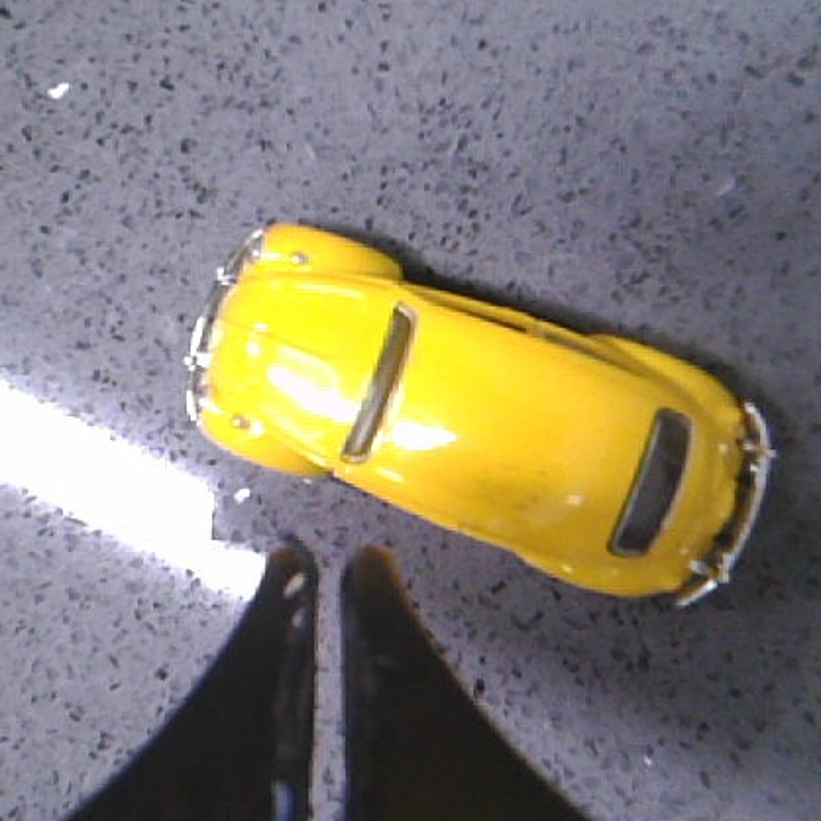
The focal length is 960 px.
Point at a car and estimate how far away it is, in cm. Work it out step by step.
Position in the image: (586, 452)
Opposite edges: (437, 523), (518, 310)
Apparent size = √((518 - 437)² + (523 - 310)²) = 228 px
Actual size ≈ 4.2 cm
Depth = focal length · actual size / apparent size = 960 · 4.2 / 228 = 17.7 cm
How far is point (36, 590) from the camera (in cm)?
21.5
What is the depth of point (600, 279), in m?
0.203
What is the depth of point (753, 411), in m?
0.187
